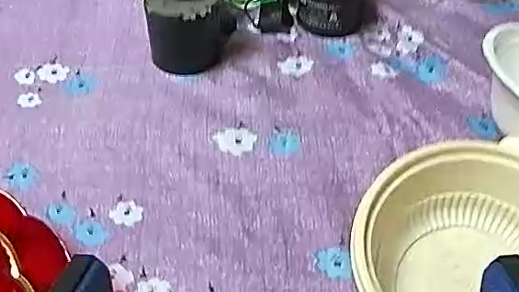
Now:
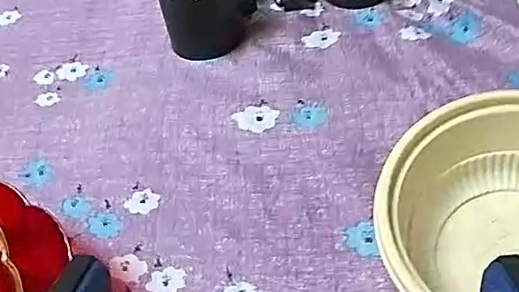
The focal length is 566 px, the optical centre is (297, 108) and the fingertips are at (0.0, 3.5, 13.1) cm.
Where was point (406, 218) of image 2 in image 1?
[376, 247]
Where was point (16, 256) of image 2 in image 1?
[23, 267]
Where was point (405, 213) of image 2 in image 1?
[375, 243]
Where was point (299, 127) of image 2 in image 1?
[276, 152]
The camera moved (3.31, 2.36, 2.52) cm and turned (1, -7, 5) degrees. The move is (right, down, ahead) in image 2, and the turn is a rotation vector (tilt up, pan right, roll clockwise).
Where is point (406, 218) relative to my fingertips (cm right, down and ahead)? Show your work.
Match in image 1: (376, 247)
Lens distortion: small
With the camera's turn undone = (376, 247) rotated by (-1, 7, -5) degrees = (461, 251)
Parallax in x = 461 − 406 = 55 px
Pixels from centre = 461 − 297 = 164 px
Depth = (focal length × move right − pixels from centre × move ahead) / parallax = (566 × 3.31 − 164 × 2.52) / 55 = (1873.46 − 413.28) / 55 = 1460.18 / 55 = 26.5 cm
Right of the camera ≈ 5.3 cm
Down from the camera ≈ 5.3 cm
Offset = (right, down, depth) − fingertips = (5.3, 5.3, 26.5) − (0.0, 3.5, 13.1) = (5.3, 1.8, 13.4) cm
Between the fingers? no
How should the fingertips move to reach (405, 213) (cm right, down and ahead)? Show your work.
Match in image 1: (375, 243)
Lens distortion: small
With the camera's turn undone = (375, 243) rotated by (-1, 7, -5) degrees = (460, 247)
Parallax in x = 460 − 405 = 55 px
Pixels from centre = 460 − 297 = 163 px
Depth = (focal length × move right − pixels from centre × move ahead) / parallax = (566 × 3.31 − 163 × 2.52) / 55 = (1873.46 − 410.76) / 55 = 1462.7 / 55 = 26.6 cm
Right of the camera ≈ 5.2 cm
Down from the camera ≈ 5.0 cm
Offset = (right, down, depth) − fingertips = (5.2, 5.0, 26.6) − (0.0, 3.5, 13.1) = (5.2, 1.5, 13.5) cm
Between the fingers? no
